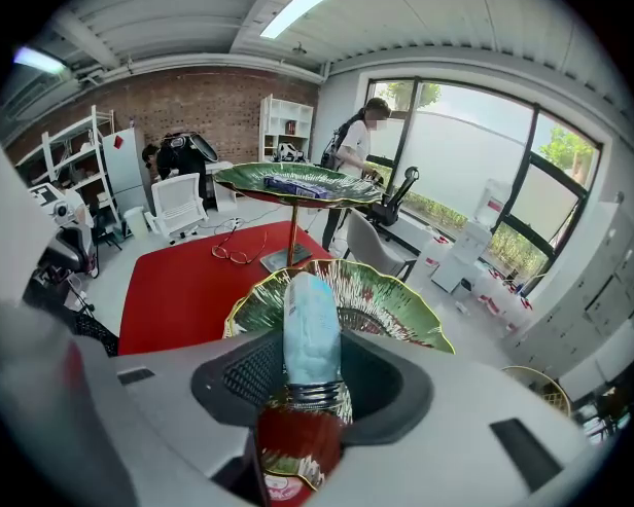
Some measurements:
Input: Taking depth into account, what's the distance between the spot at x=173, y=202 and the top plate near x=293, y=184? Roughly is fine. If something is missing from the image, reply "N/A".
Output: I get 1.65 meters.
